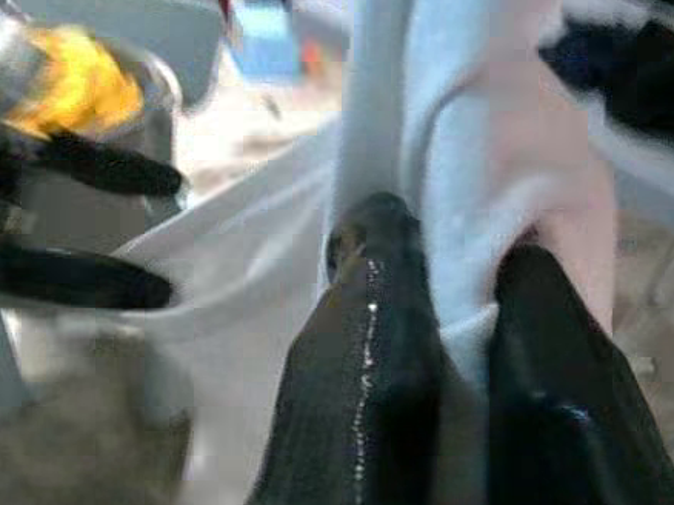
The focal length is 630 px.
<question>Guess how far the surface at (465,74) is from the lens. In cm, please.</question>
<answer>The surface at (465,74) appears at a camera distance of 7.5 cm.</answer>
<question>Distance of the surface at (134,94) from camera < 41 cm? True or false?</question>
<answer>false</answer>
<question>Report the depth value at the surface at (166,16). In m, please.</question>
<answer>The surface at (166,16) sits 0.952 m from the camera.</answer>
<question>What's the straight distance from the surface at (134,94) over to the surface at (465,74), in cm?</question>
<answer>The segment joining the surface at (134,94) and the surface at (465,74) has a length of 81.5 cm.</answer>
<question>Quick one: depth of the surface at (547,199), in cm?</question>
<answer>The surface at (547,199) is at a depth of 7.6 cm.</answer>
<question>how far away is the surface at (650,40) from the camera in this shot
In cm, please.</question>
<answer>The surface at (650,40) has a depth from the camera of 64.8 cm.</answer>
